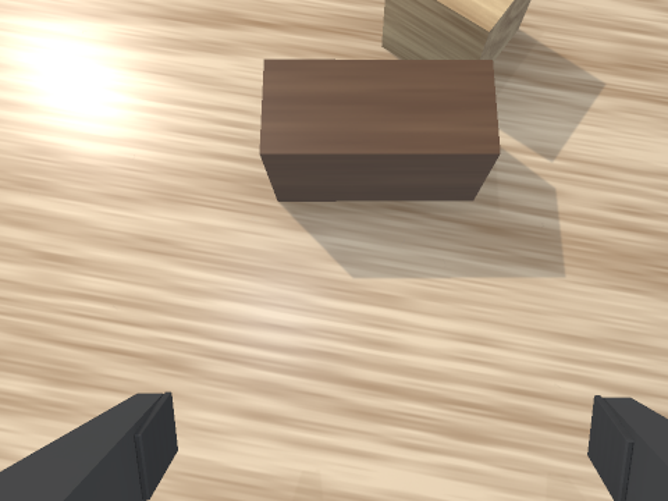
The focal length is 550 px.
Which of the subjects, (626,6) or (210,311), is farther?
(626,6)

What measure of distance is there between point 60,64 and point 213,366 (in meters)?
0.163

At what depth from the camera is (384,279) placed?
0.234 m

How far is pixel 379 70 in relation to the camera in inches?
8.14

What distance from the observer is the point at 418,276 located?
0.766ft

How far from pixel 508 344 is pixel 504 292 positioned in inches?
0.85

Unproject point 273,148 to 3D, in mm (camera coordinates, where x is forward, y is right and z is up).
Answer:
(199, -22, 37)

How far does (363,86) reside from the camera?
0.672 feet

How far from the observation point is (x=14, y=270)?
241 mm

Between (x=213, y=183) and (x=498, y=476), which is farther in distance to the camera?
(x=213, y=183)

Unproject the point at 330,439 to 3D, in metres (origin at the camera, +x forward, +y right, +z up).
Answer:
(0.217, -0.001, -0.074)

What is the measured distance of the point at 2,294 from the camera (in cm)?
23.8

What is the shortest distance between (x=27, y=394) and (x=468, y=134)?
20.0 centimetres

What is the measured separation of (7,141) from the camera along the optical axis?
25.8 cm

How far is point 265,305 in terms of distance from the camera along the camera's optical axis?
23.3 centimetres

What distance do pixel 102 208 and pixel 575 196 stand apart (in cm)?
21.0
